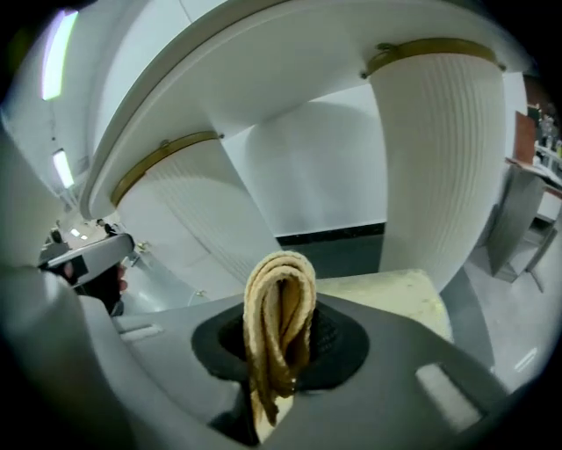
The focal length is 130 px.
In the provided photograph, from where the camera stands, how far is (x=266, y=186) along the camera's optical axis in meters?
0.681

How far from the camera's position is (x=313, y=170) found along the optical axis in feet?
1.873

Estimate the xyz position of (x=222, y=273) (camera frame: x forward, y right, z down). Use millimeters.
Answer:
(336, -159, 132)

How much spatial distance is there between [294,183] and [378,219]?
0.498 m

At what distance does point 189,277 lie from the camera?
0.325 m

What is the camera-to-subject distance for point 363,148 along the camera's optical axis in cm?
44.8

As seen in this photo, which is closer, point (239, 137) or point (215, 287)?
point (215, 287)

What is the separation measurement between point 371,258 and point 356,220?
0.221 meters

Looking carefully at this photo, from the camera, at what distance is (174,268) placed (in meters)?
0.303

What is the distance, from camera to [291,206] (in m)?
0.722

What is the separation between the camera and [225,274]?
34.0cm

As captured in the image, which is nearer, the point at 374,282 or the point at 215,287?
the point at 374,282

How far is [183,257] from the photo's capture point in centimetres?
27.9

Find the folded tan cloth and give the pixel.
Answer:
(278, 321)

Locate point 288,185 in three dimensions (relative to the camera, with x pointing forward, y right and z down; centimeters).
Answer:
(64.6, 4.1, -20.3)

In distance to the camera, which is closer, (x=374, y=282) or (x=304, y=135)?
(x=374, y=282)

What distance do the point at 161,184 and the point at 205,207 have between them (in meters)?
0.106

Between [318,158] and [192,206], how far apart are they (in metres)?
0.513
